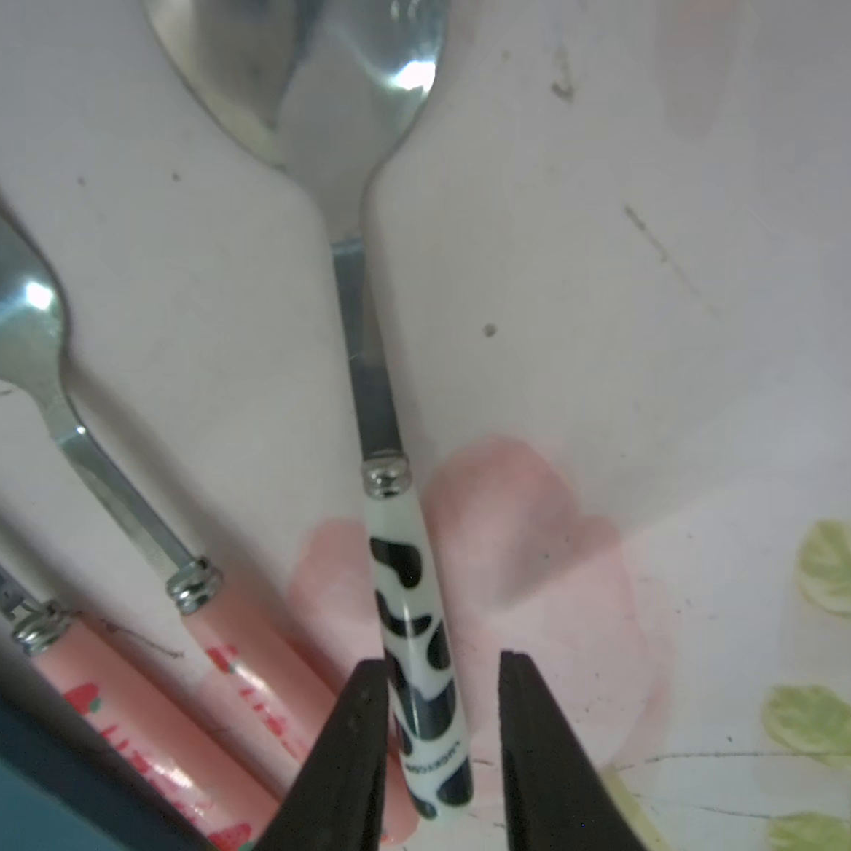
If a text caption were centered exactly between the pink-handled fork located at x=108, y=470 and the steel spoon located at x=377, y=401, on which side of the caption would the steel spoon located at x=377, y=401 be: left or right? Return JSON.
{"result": "right"}
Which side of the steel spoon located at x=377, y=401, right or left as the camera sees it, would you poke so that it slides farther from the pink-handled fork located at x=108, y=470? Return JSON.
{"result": "left"}
